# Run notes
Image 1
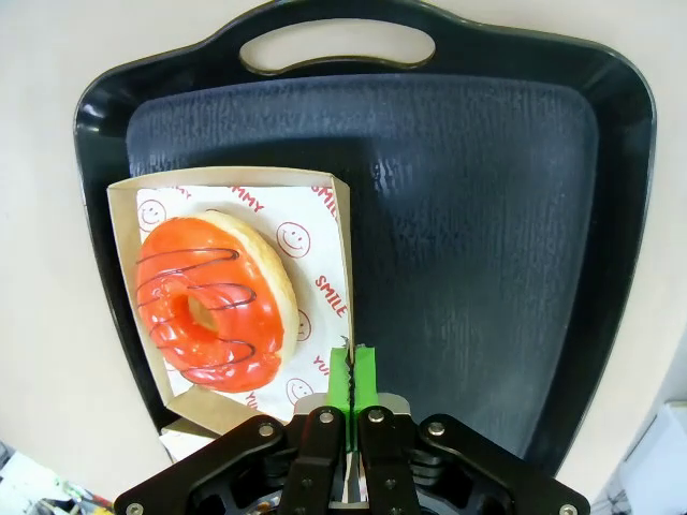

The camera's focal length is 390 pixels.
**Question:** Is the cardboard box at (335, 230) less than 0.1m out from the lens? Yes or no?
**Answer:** No.

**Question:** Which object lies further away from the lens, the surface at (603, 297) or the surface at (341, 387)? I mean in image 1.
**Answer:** The surface at (603, 297).

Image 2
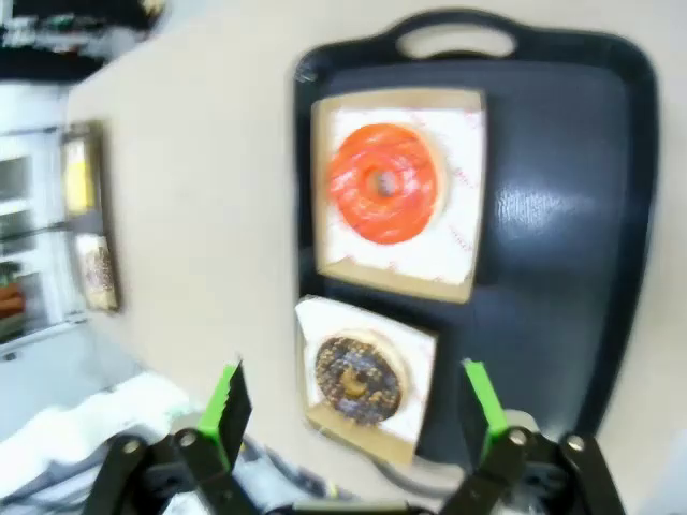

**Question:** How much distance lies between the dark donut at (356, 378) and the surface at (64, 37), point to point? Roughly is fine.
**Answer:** 3.22m.

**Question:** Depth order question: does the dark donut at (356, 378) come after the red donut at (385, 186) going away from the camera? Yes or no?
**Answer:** Yes.

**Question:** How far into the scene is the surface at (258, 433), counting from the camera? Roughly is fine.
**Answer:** 0.52m.

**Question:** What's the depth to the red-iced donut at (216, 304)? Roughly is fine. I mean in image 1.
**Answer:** 0.16m.

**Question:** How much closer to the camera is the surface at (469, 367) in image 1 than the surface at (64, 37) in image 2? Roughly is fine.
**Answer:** 1.76m.

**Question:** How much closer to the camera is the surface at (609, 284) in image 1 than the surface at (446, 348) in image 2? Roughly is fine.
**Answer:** 0.15m.

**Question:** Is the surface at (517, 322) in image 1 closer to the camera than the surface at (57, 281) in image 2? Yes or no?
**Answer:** Yes.

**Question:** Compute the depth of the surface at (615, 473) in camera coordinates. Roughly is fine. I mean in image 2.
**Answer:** 0.25m.

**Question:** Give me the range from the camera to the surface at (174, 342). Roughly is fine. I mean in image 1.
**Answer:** 0.17m.

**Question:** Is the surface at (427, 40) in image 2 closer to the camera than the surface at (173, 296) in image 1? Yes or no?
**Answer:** No.

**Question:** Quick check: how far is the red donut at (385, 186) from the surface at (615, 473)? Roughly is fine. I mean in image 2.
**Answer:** 0.32m.

